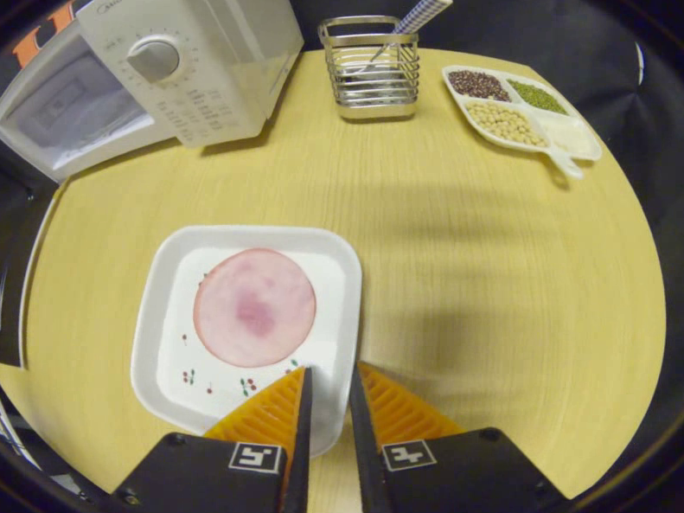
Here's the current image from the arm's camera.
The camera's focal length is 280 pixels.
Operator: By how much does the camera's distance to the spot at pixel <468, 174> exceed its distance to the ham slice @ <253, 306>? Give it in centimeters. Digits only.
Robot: 3.1
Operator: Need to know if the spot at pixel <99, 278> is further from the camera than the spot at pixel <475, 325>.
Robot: yes
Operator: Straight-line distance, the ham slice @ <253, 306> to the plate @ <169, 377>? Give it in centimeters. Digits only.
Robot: 9.0
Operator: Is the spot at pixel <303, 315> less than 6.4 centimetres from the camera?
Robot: no
